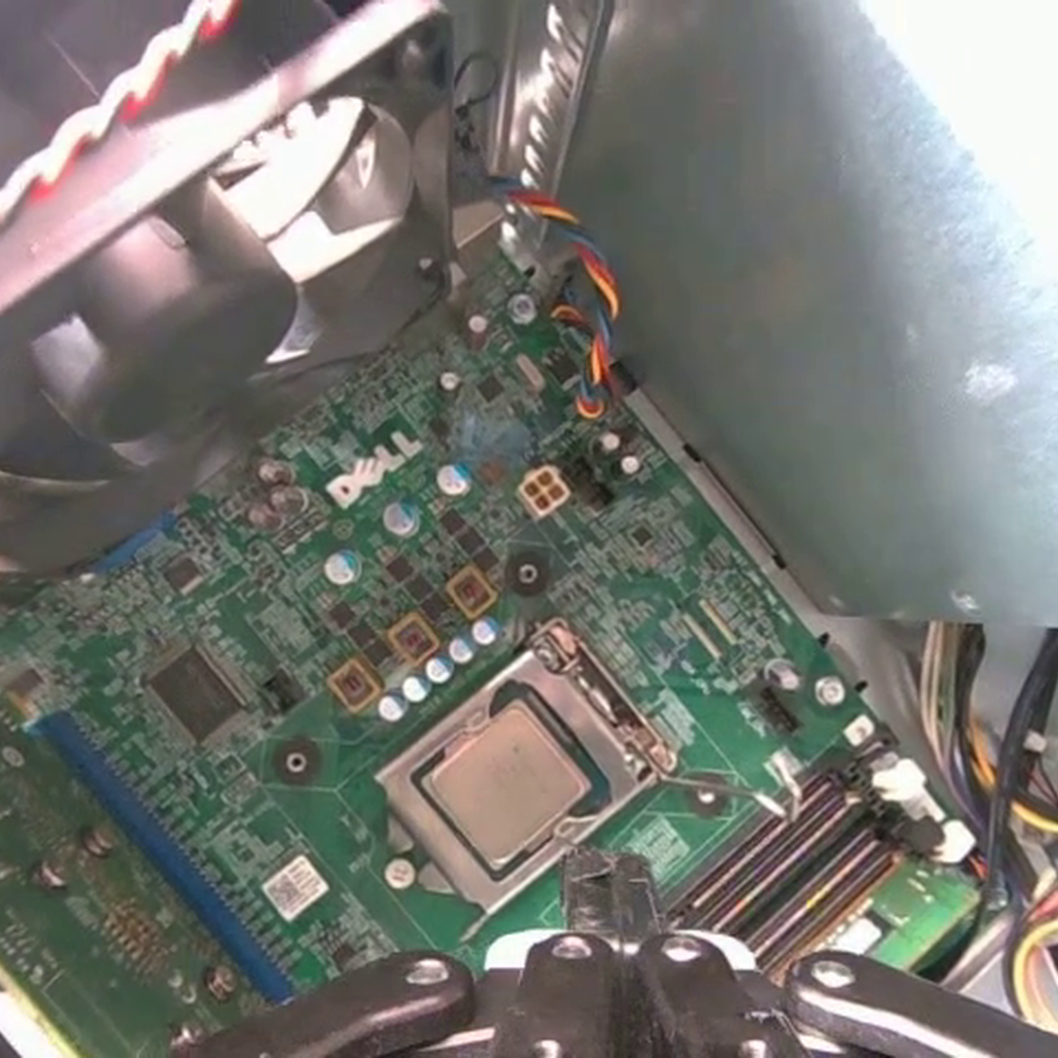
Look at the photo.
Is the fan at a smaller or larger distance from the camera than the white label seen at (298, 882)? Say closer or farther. closer
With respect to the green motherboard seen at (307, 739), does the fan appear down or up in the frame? up
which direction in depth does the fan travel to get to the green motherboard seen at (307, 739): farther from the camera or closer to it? farther
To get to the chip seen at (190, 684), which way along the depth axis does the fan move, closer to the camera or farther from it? farther
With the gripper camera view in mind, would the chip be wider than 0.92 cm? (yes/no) yes
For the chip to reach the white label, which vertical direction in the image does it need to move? down
